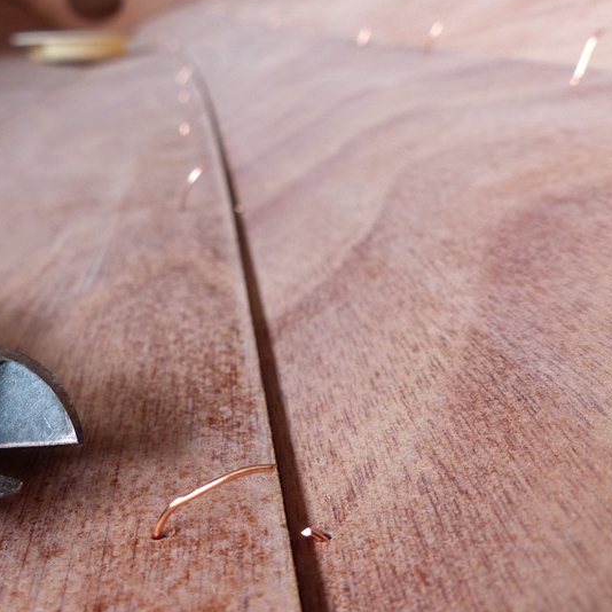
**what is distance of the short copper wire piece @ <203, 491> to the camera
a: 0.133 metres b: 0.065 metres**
a

